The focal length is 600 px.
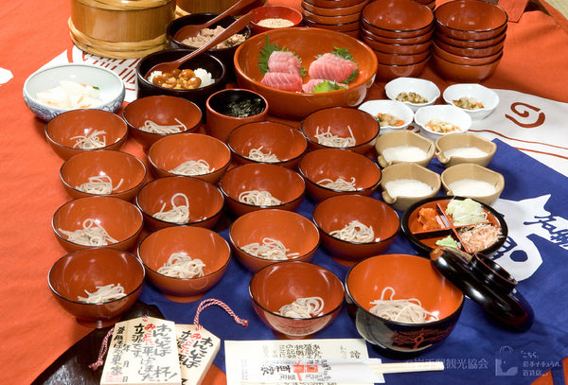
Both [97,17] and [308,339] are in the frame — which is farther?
[97,17]

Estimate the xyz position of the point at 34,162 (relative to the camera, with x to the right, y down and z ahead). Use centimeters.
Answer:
(-85, -10, 205)

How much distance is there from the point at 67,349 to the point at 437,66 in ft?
6.34

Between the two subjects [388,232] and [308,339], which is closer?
[308,339]

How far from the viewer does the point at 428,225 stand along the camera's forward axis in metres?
1.84

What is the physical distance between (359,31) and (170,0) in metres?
0.84

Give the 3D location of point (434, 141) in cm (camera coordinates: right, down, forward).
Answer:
(57, -19, 229)

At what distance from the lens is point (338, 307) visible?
4.79 ft

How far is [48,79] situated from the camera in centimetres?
233

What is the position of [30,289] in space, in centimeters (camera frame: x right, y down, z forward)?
(-67, 26, 160)

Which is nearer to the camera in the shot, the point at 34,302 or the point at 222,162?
the point at 34,302

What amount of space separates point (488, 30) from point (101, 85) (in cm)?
158

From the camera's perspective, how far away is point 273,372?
1.41m

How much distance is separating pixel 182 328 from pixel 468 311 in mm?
764

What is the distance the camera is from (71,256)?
5.11 ft

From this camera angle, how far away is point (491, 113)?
2.47m

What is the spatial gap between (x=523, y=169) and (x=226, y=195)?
1.09m

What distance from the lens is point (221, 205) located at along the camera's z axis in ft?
6.03

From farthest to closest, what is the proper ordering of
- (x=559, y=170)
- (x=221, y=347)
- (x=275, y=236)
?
(x=559, y=170), (x=275, y=236), (x=221, y=347)

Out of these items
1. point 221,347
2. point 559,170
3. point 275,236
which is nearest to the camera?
point 221,347

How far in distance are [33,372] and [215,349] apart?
1.38 ft

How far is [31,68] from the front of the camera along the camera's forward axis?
2.52m

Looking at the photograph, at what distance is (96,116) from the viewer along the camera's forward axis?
2152 mm
